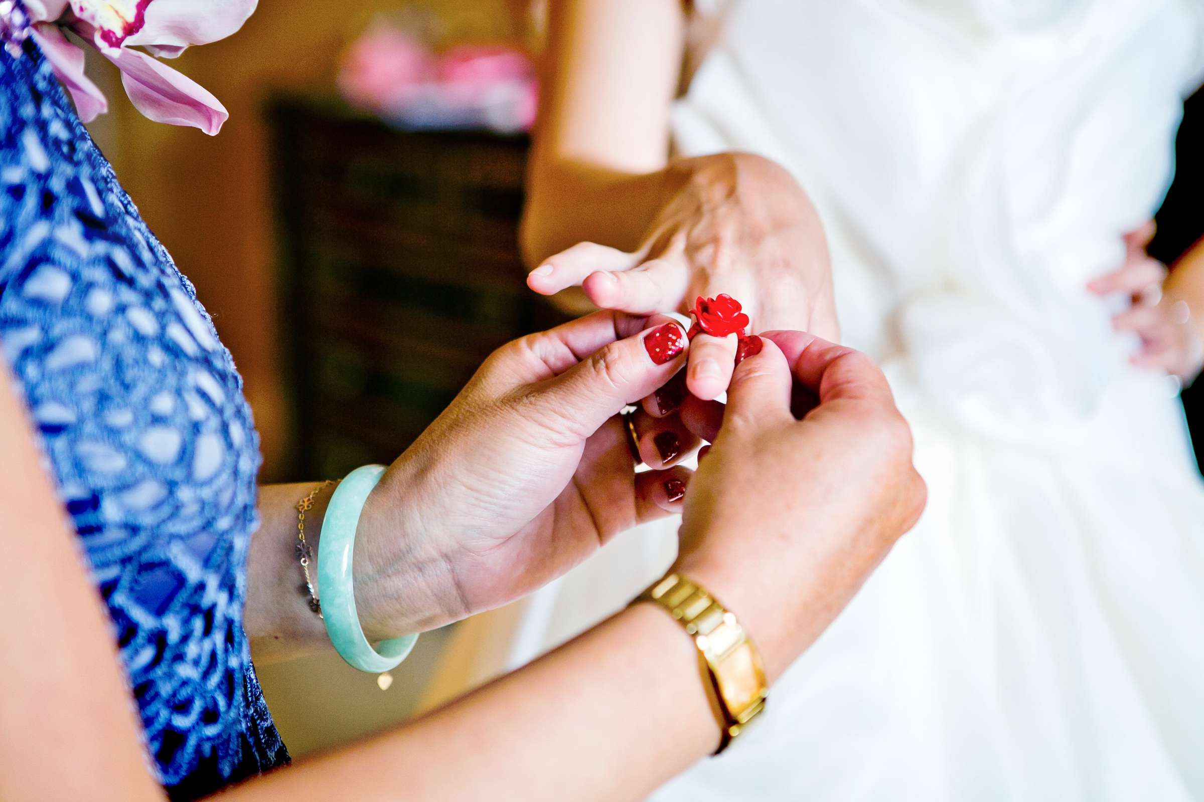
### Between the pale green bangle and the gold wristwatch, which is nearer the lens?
Closer: the gold wristwatch

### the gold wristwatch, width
That'd be about 1.7 cm.

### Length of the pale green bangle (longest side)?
About 8.0 cm, I think.

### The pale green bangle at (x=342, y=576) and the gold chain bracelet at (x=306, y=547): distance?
Just about 3.4 cm.

